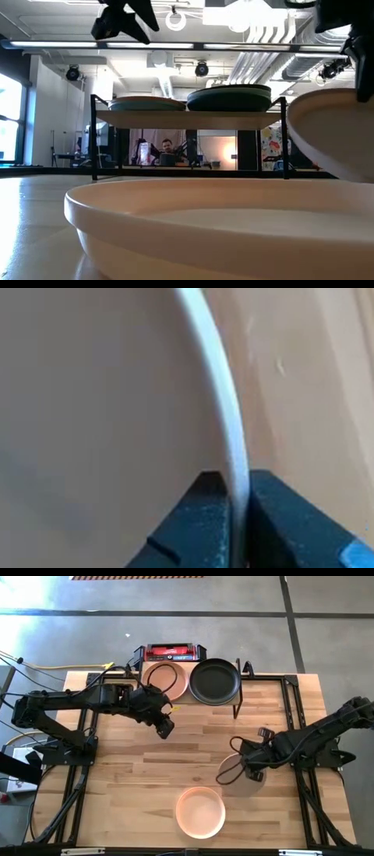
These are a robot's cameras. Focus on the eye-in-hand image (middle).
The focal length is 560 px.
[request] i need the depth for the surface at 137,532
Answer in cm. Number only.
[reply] 12.4
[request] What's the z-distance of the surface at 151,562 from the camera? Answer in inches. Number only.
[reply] 2.8
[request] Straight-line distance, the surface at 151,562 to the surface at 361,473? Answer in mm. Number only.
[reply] 199
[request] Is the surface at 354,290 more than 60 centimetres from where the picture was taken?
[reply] no
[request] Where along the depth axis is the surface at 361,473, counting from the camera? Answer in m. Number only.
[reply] 0.251
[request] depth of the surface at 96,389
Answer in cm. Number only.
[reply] 12.1
